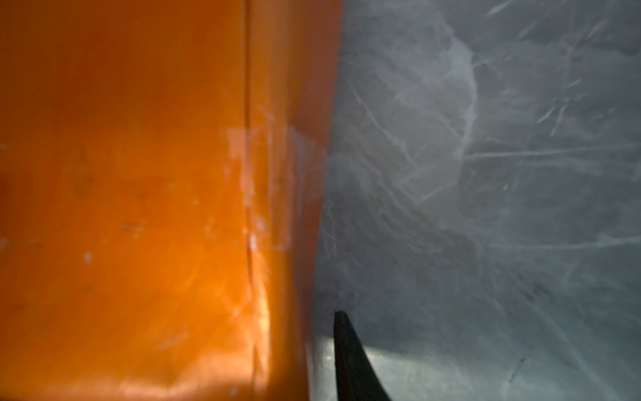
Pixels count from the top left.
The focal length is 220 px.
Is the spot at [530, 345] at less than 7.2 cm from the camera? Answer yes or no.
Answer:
no
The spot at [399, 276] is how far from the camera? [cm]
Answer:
11.0
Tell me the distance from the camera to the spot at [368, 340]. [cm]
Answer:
11.3
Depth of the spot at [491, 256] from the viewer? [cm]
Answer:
10.3
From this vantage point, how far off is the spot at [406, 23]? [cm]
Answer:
11.1
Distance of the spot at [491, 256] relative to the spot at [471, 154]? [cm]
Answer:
4.5
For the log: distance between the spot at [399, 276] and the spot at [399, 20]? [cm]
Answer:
11.8
